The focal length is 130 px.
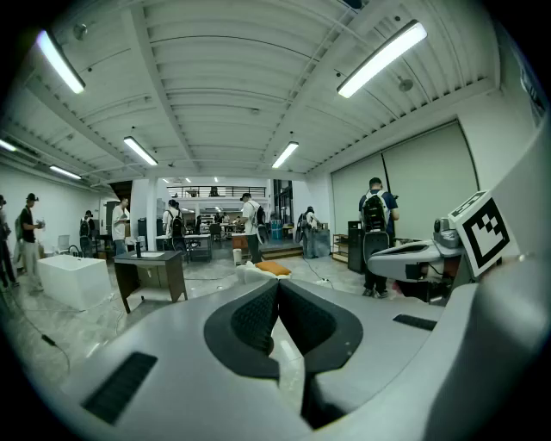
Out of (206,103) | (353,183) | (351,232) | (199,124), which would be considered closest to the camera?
(206,103)

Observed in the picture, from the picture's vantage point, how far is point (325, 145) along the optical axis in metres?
2.79

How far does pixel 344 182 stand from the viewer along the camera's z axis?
11.083 feet

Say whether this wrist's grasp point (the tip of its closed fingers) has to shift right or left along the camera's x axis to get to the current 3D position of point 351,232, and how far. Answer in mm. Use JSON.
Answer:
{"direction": "right", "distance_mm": 1579}

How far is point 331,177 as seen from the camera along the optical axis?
3.83 m

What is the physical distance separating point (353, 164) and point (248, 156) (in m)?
2.82

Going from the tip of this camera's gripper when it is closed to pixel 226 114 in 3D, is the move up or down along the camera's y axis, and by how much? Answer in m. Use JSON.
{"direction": "up", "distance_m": 1.721}

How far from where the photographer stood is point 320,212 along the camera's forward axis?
163.11 inches

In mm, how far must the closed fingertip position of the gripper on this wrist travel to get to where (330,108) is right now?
2519

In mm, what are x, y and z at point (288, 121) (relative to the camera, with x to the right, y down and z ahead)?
(224, -1615, 1899)

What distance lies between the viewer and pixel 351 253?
2460mm

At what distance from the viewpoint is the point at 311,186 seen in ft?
14.87

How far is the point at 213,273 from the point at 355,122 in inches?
166.88

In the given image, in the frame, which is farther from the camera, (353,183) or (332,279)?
(353,183)

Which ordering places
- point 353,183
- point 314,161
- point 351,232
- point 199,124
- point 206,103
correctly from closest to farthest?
1. point 206,103
2. point 199,124
3. point 351,232
4. point 353,183
5. point 314,161

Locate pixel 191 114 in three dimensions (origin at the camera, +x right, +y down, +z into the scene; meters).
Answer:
(-1.358, -1.648, 1.562)

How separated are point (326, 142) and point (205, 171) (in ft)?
11.45

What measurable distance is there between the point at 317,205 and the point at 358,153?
2.11 meters

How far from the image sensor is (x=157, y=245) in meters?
3.04

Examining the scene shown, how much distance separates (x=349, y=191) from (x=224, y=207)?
470.9 cm

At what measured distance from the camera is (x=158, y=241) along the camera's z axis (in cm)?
308.5

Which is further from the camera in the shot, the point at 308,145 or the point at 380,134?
the point at 308,145

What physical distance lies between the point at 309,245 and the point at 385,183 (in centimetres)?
251.0

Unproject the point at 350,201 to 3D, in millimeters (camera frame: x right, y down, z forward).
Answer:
(2045, -400, 3239)

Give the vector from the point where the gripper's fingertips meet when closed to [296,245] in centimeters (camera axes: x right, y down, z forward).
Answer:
(71.0, 94.7, 423.6)

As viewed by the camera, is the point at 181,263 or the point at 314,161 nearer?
the point at 181,263

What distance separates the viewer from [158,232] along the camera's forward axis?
3.27 metres
